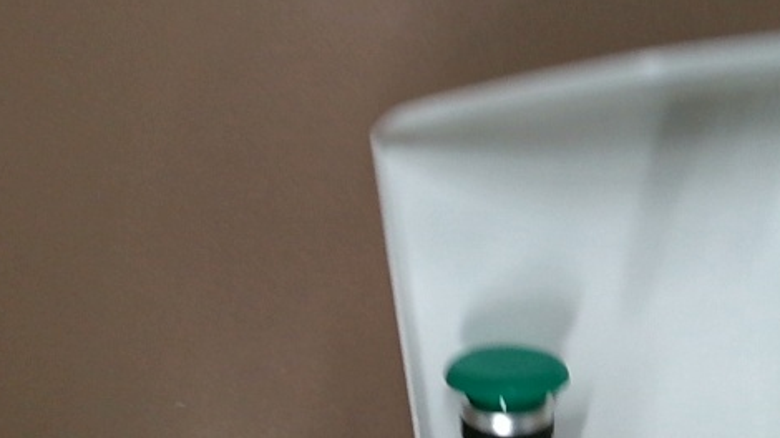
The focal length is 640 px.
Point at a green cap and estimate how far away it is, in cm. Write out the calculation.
Position in the image: (498, 377)
Opposite edges: (447, 379), (568, 379)
Apparent size = 568 − 447 = 121 px
Real size ≈ 4.7 cm
Depth = focal length × real size ÷ apparent size = 640 × 4.7 ÷ 121 = 24.9 cm
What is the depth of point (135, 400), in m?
0.291
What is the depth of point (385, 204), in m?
0.290
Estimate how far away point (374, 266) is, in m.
0.295
